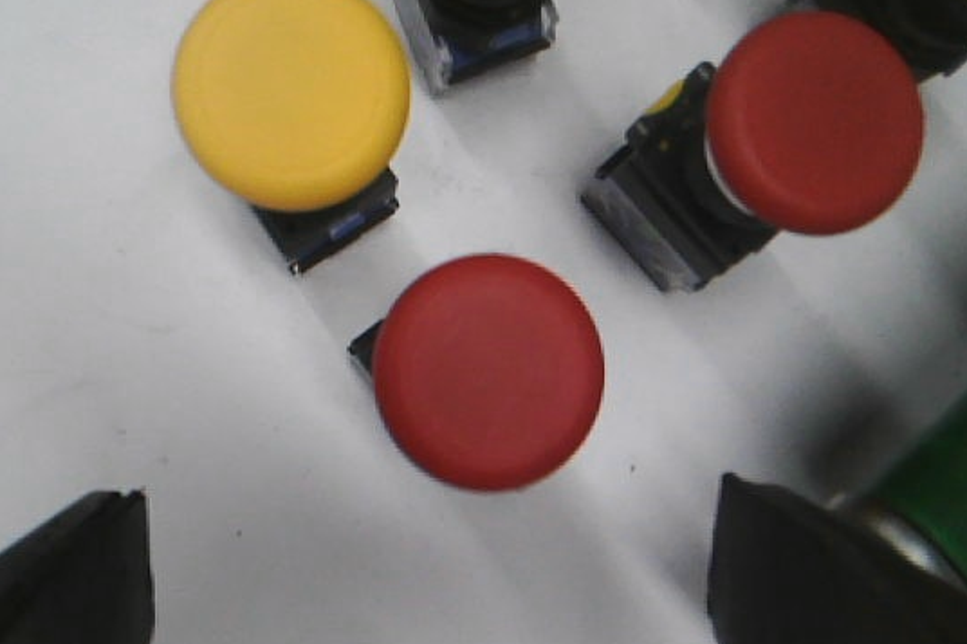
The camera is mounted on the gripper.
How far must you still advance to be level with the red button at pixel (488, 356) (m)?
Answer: For the fingertips to be even with the red button at pixel (488, 356), the arm must advance 0.037 meters.
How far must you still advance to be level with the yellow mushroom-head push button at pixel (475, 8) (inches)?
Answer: The approach-axis offset between the TCP and the yellow mushroom-head push button at pixel (475, 8) is 4.0 inches.
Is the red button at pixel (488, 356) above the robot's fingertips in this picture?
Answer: Yes.
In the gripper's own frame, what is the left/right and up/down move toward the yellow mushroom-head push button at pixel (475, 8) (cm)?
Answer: The sideways and vertical offset from the gripper's axis to the yellow mushroom-head push button at pixel (475, 8) is 1.1 centimeters right and 7.2 centimeters up.
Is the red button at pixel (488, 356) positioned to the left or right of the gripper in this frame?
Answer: With respect to the fingers, the red button at pixel (488, 356) is located on the right.
